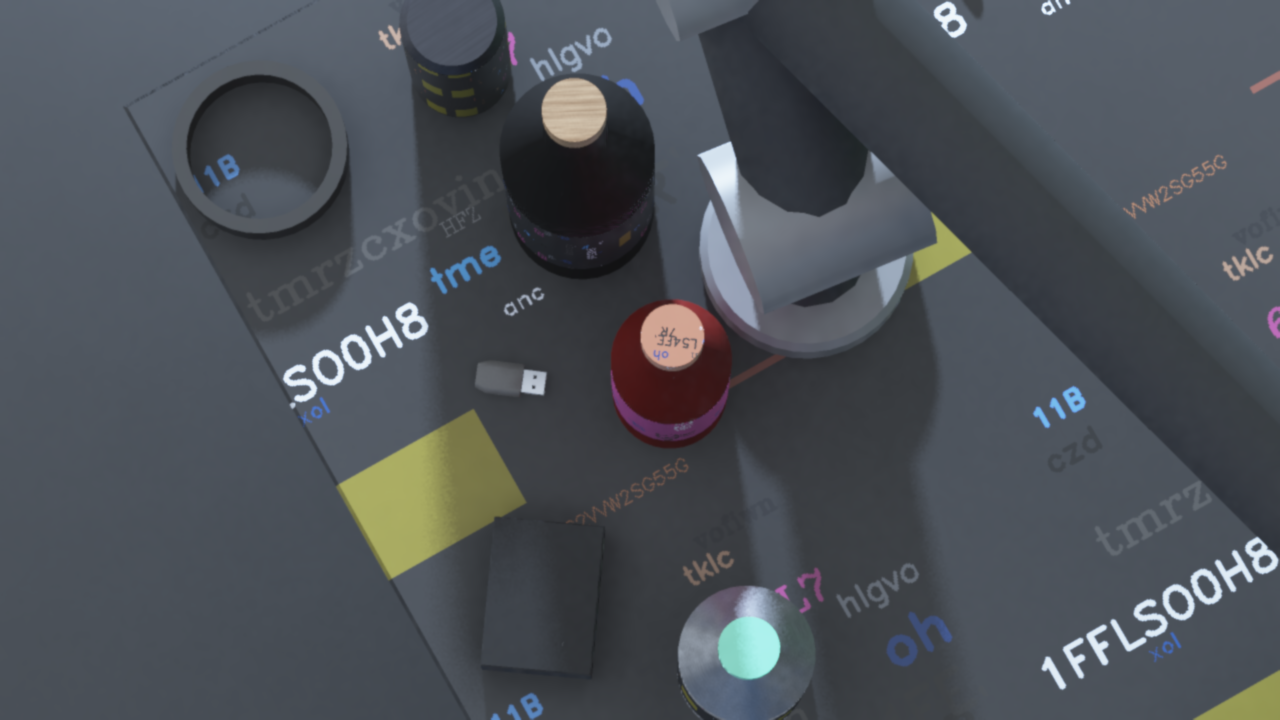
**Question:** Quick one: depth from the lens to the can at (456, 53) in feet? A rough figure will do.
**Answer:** 8 feet.

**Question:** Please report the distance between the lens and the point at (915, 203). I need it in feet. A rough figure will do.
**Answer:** 8 feet.

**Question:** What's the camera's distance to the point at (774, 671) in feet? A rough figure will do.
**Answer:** 8 feet.

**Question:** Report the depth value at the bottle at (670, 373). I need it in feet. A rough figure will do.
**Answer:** 8 feet.

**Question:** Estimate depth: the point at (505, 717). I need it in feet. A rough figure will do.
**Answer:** 9 feet.

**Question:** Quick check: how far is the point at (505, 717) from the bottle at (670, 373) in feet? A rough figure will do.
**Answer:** 1 foot.

